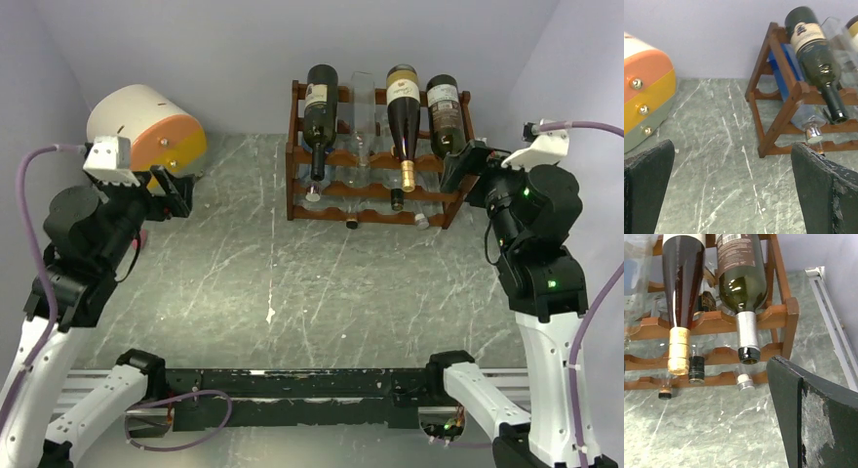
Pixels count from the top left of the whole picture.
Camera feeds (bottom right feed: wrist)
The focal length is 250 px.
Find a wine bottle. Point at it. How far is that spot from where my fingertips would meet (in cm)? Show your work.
Where the fingertips would meet: pixel (694, 360), depth ≈ 14.9 cm
Wine bottle: pixel (738, 261), depth ≈ 36.4 cm
Forward = object depth - fingertip depth = 36.4 - 14.9 = 21.5 cm
Right of the fingertips ≈ 5.5 cm
Down from the fingertips ≈ -11.7 cm
Straight-line distance = √(forward² + right² + down²) = √(21.5² + 5.5² + (-11.7)²) = 25.1 cm
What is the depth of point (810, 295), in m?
0.67
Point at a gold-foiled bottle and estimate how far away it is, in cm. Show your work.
Pixel: (684, 267)
Edges: (664, 286), (700, 286)
Span in pixels = 700 - 664 = 36 px
True span ≈ 5.6 cm
Distance = focal length × true span / span in pixels = 250 × 5.6 / 36 = 38.9 cm
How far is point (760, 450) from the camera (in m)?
0.49
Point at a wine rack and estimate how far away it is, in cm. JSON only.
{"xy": [781, 315], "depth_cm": 35.0}
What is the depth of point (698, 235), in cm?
41.7
